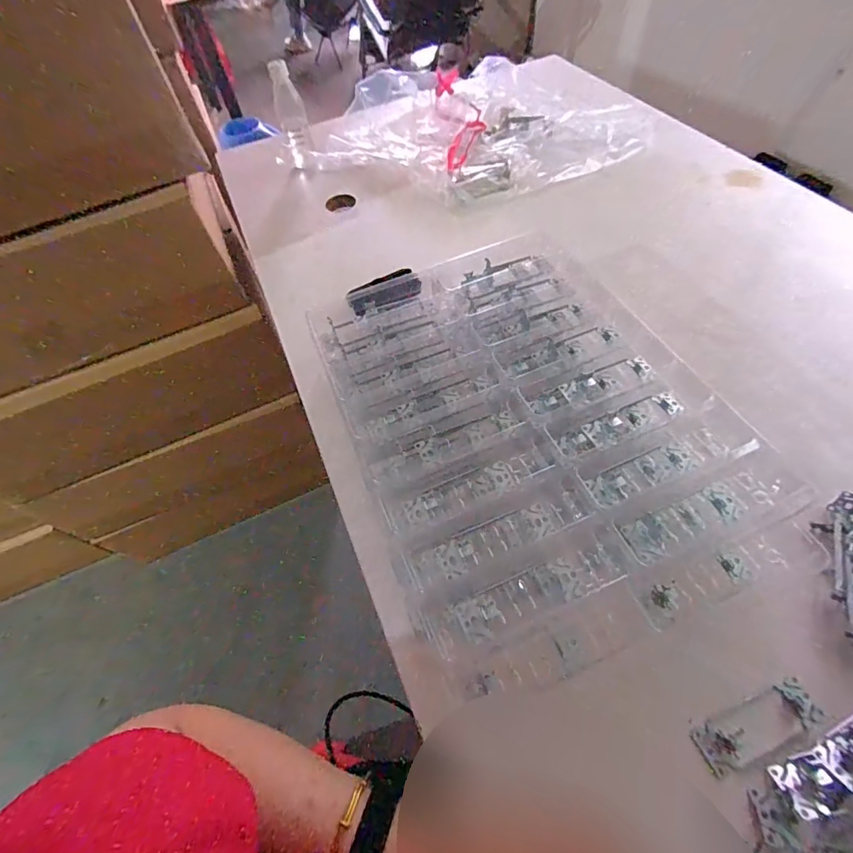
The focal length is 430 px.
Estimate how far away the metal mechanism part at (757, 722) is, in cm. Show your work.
Edge pixels: (701, 756), (813, 701)
Physical span ≈ 10.2 cm
Span in pixels = √((813 - 701)² + (756 - 701)²) = 125 px
Depth = focal length · physical span / span in pixels = 430 · 10.2 / 125 = 35.1 cm
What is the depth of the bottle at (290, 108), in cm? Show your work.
Edge pixels: (275, 59), (306, 169)
Physical span ≈ 22.7 cm
Span in pixels = √((306 - 275)² + (169 - 59)²) = 114 px
Depth = focal length · physical span / span in pixels = 430 · 22.7 / 114 = 85.6 cm
